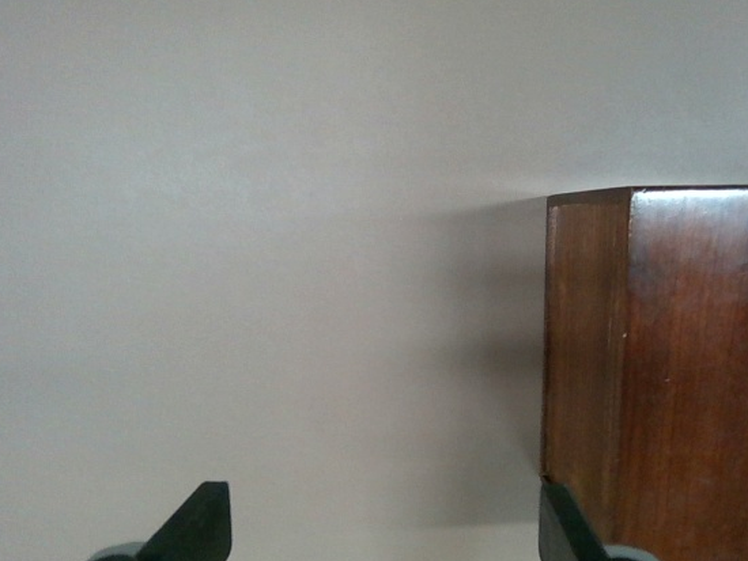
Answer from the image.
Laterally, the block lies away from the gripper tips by 0.232 m to the right.
